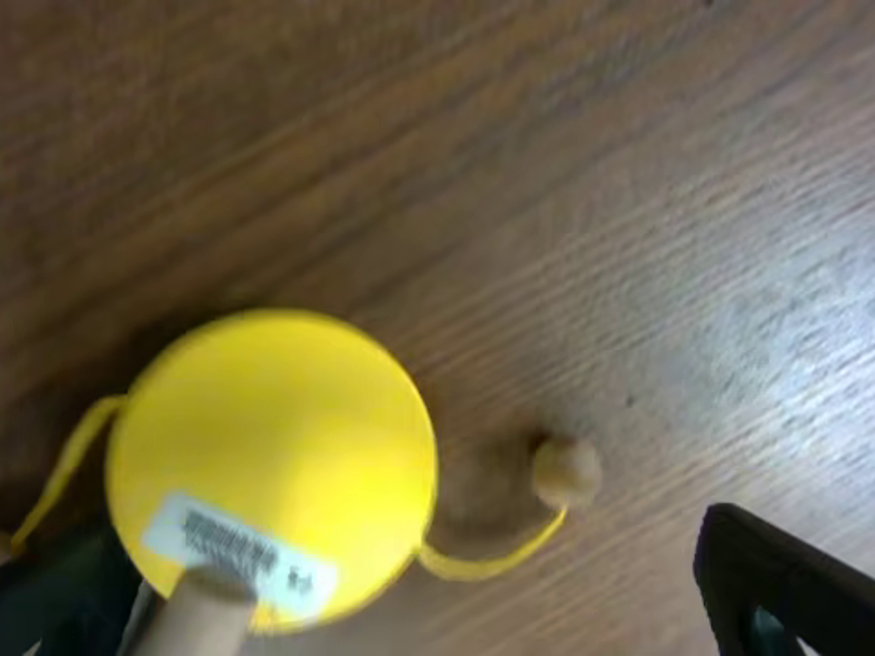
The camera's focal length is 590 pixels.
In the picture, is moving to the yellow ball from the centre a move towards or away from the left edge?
towards
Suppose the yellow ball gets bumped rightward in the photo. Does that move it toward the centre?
yes
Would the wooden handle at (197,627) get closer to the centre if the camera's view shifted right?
no
